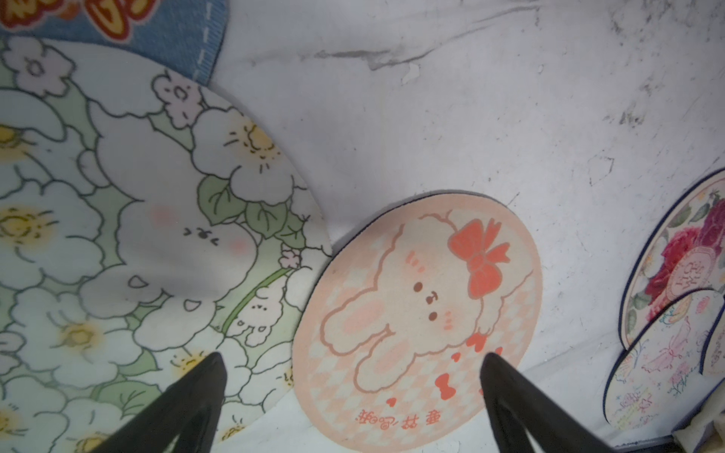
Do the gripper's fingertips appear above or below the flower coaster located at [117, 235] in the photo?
Below.

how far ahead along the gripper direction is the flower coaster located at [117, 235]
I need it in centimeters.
2.5 centimeters.

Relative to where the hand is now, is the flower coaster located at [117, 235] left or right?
Left.

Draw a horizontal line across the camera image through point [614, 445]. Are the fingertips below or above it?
Above.

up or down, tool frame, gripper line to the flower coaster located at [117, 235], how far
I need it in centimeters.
3.9 centimeters up.

